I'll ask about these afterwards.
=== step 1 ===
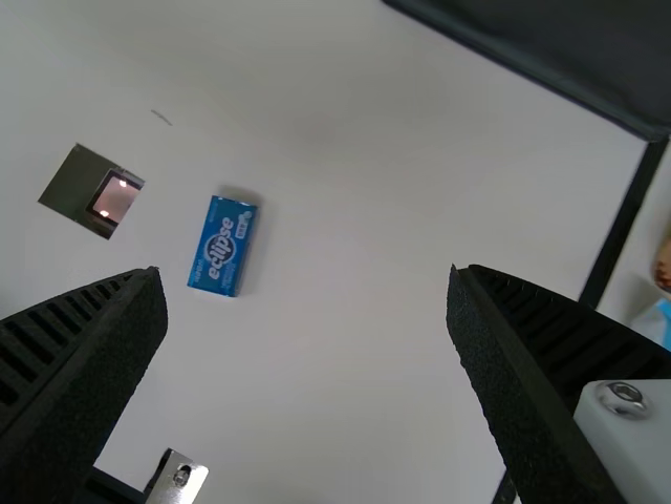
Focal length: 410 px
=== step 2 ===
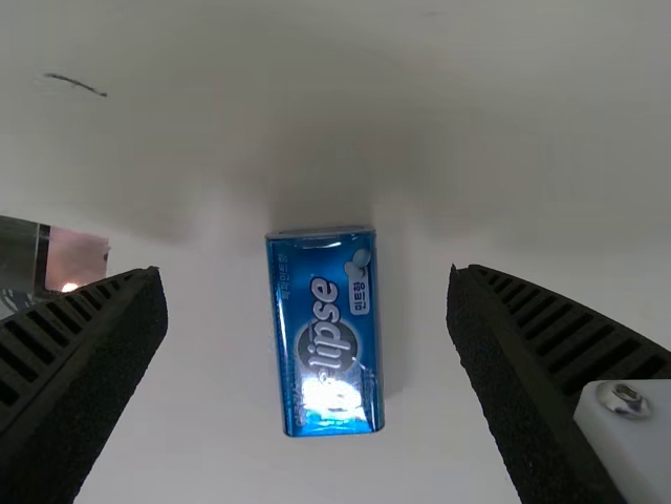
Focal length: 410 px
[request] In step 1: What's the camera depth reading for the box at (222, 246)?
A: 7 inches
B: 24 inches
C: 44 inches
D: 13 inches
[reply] D
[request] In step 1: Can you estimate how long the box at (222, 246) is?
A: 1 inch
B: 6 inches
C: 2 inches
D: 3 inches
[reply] D
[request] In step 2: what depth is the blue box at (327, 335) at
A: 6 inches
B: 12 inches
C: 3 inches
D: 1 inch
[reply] A
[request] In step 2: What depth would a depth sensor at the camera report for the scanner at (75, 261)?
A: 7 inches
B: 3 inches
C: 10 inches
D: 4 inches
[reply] A
